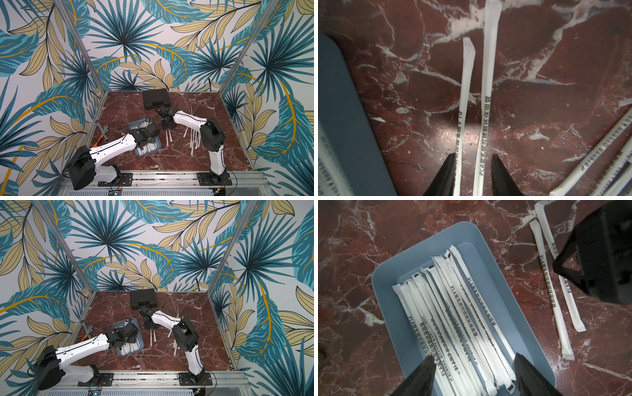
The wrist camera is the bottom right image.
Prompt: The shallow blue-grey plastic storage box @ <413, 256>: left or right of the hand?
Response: Left, as far as I can tell.

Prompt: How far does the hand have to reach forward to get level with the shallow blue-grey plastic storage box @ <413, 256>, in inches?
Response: Approximately 5.3in.

